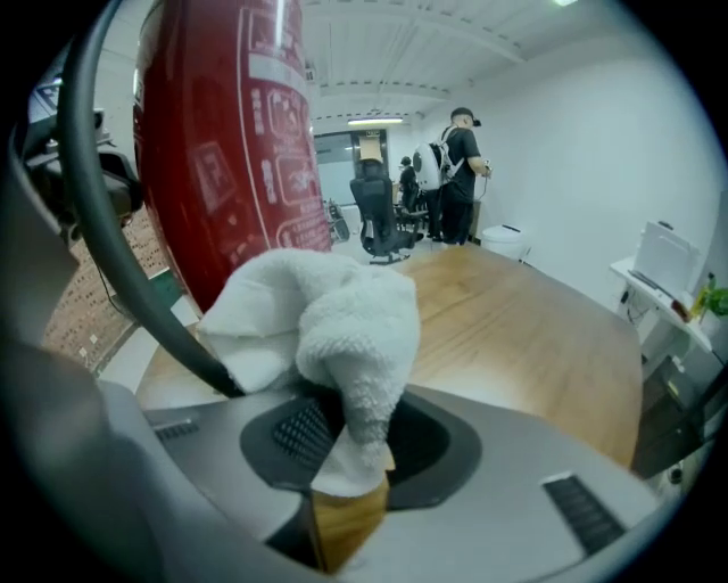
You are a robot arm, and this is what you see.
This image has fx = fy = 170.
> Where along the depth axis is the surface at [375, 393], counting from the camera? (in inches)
Maybe 2.7 in.
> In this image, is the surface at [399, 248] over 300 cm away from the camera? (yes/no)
no
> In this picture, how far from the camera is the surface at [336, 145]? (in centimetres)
It's 364.5 cm away.
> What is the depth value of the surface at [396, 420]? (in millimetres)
It's 75 mm away.
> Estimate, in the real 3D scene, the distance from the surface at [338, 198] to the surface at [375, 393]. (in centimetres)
Around 507.1 cm, point to point.
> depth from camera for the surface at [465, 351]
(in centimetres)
It's about 21.5 cm away.
